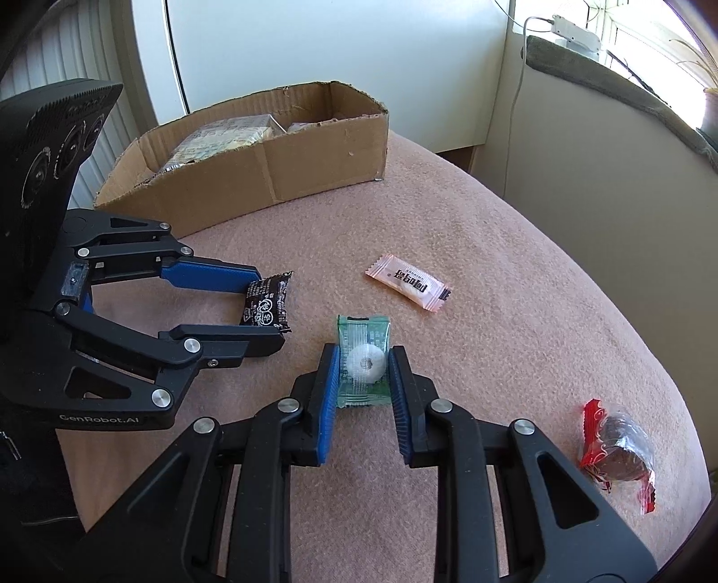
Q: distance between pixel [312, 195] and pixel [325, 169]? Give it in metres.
0.027 m
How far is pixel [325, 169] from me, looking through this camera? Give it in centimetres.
20.2 cm
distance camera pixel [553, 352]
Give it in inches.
5.2 in
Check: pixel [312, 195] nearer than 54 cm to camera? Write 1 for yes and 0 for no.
1
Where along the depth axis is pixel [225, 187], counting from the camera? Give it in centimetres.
17.5 cm
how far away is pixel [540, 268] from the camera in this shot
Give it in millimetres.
170 mm
